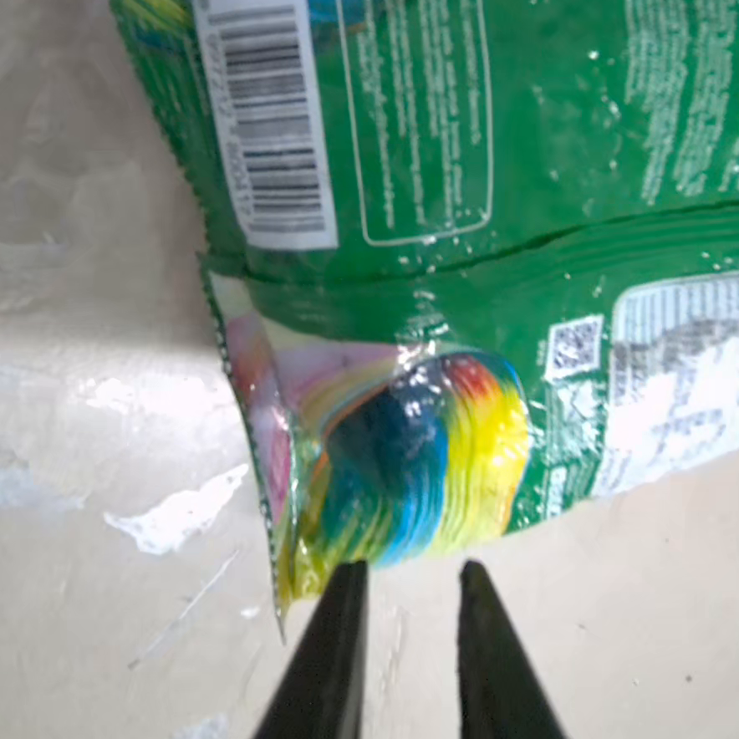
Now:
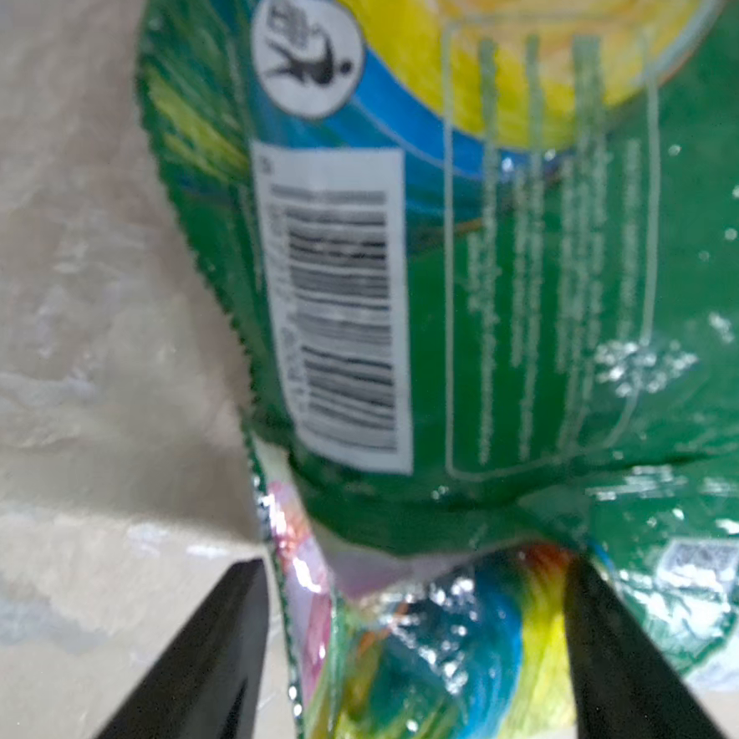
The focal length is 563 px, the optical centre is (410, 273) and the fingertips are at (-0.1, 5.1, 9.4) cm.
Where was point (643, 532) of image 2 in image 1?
[530, 326]
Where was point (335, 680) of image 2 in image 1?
[294, 511]
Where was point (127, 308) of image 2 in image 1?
[87, 174]
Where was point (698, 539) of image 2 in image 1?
[568, 323]
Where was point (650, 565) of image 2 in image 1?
[541, 362]
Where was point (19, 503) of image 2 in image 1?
out of view
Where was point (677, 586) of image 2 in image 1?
[562, 377]
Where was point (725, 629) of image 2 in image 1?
[603, 406]
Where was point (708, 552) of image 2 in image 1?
[577, 334]
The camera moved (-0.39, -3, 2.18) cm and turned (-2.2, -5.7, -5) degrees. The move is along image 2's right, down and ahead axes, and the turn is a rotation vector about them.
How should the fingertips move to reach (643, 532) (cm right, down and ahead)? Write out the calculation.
Same point in image 1: (530, 326)
Lens distortion: small
With the camera's turn undone = (530, 326) rotated by (2.2, 5.7, 5) degrees = (585, 318)
Disparity in y = 318 - 532 = -214 px
Pixels from centre = 318 - 273 = 45 px
Depth = (focal length · move down - pixels from centre · move ahead) / disparity = (563 · (-3) - 45 · 2.18) / (-214) = (-1689 - 98.1) / (-214) = -1787.1 / (-214) = 8.4 cm
Right of the camera ≈ 3.5 cm
Down from the camera ≈ 3.6 cm
Offset = (right, down, depth) - fingertips = (3.5, 3.6, 8.4) - (-0.1, 5.1, 9.4) = (3.6, -1.5, -1.0) cm
Between the fingers? maybe
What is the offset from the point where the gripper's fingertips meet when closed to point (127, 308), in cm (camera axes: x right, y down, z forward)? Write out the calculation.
Same point in image 1: (87, 174)
Lens distortion: small
With the camera's turn undone = (87, 174) rotated by (2.2, 5.7, 5) degrees = (165, 133)
Disparity in y = 133 - 308 = -175 px
Pixels from centre = 133 - 273 = -140 px
Depth = (focal length · move down - pixels from centre · move ahead) / disparity = (563 · (-3) - (-140) · 2.18) / (-175) = (-1689 - (-305.2)) / (-175) = -1383.8 / (-175) = 7.9 cm
Right of the camera = (x - centre x) · depth / focal length = (127 - 410) · 7.9 / 563 = -4.0 cm
Down from the camera = (y - centre y) · depth / focal length = (308 - 273) · 7.9 / 563 = 0.5 cm
Offset = (right, down, depth) - fingertips = (-4.0, 0.5, 7.9) - (-0.1, 5.1, 9.4) = (-3.9, -4.6, -1.5) cm
Between the fingers? no
